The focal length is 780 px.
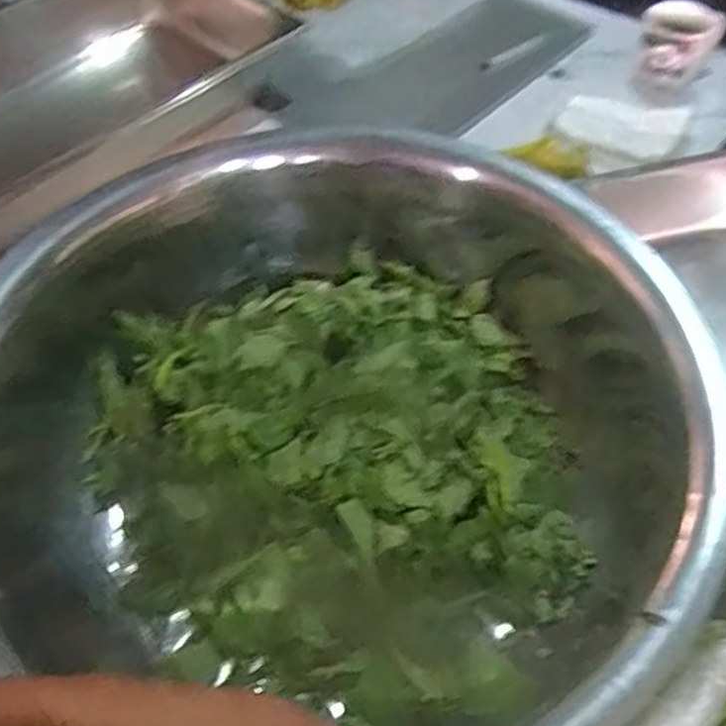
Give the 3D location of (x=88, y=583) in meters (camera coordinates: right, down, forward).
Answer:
(-0.215, 0.174, 0.627)

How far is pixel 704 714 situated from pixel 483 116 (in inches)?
32.06

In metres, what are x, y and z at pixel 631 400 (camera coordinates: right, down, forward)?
(0.252, 0.035, 0.721)

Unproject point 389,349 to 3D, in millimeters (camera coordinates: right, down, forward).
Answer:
(23, -11, 653)

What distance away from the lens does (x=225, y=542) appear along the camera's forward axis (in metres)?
0.62

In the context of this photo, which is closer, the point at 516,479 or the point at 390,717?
the point at 390,717

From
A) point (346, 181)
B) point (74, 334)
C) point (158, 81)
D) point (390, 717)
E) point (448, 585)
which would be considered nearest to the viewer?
point (390, 717)

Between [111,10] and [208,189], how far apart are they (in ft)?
2.02

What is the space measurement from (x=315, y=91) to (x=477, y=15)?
0.33 meters

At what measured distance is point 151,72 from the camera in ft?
3.87

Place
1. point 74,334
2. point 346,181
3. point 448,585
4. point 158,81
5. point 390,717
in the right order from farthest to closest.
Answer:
1. point 158,81
2. point 346,181
3. point 74,334
4. point 448,585
5. point 390,717

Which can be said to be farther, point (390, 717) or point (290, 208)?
point (290, 208)

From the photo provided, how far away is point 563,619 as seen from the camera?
588mm

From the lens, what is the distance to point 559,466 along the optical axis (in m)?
0.68

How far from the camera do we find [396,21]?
1.19 metres

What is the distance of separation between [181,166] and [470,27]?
0.66 metres

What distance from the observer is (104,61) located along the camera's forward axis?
46.25 inches

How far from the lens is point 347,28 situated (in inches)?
46.73

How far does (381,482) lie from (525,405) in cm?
18.2

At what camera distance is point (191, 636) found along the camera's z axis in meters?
0.60

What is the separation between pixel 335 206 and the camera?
77.9cm

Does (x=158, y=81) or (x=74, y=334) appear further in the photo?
(x=158, y=81)

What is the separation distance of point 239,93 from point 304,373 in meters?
0.53
